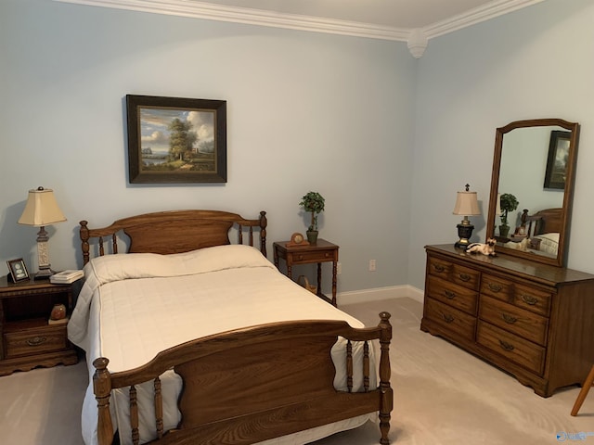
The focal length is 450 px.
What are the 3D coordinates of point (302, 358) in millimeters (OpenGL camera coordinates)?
(23, -623, -2066)

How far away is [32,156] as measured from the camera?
3.32 meters

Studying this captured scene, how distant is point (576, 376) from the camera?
112 inches

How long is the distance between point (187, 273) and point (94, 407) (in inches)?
64.4

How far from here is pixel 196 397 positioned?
188 cm

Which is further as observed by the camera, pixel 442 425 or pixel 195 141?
pixel 195 141

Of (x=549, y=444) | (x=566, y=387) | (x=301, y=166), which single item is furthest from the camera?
(x=301, y=166)

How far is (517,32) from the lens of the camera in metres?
3.41

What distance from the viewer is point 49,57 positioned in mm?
3293

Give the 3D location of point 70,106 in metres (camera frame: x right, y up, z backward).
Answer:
(-1.70, 0.87, -3.38)

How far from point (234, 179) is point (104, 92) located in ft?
3.98

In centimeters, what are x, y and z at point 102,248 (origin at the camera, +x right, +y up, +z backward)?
(-151, -20, -349)

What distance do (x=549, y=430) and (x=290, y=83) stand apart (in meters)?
3.17

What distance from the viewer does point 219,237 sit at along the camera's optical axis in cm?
383

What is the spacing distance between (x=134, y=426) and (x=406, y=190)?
353cm

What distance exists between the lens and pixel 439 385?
9.48 feet

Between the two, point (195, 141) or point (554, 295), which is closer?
point (554, 295)

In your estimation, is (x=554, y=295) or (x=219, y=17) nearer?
(x=554, y=295)

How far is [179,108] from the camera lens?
363 centimetres

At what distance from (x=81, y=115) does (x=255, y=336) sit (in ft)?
8.04

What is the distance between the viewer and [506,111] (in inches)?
139

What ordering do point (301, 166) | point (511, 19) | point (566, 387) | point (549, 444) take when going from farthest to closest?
1. point (301, 166)
2. point (511, 19)
3. point (566, 387)
4. point (549, 444)

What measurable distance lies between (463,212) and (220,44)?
2.41m
